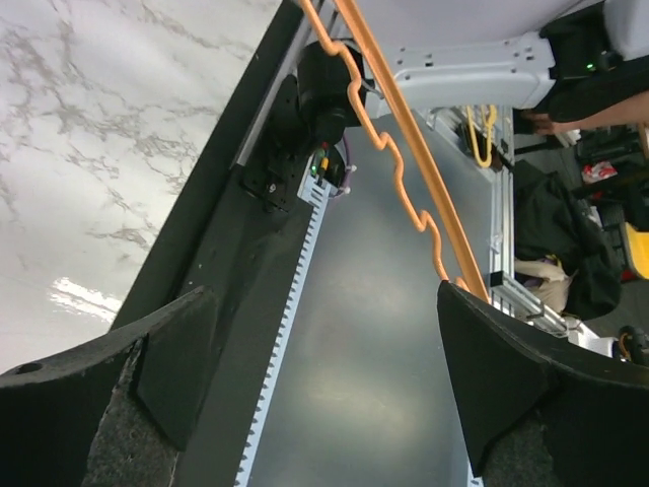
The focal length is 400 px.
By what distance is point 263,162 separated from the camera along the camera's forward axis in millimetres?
468

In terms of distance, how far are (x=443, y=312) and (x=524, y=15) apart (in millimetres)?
665

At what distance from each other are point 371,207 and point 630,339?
604 mm

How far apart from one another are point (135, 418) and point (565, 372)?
0.089m

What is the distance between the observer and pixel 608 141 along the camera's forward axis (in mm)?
3900

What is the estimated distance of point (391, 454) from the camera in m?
0.479

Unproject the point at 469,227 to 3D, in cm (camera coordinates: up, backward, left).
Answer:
(3.2, -74.1, -25.9)

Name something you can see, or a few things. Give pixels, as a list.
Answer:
- orange hanger (406, 131)

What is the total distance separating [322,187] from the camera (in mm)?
533

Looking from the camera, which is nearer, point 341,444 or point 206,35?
point 341,444

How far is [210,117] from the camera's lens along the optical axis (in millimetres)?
453

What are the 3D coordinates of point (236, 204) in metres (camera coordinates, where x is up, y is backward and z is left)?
(0.045, -0.440, 0.103)

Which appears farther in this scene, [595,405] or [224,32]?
[224,32]

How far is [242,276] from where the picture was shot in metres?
0.418

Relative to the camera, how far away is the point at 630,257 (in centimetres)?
298.2

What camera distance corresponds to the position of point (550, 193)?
43.24 inches

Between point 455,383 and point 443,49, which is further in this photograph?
point 443,49

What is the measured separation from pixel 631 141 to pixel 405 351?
432.8 cm
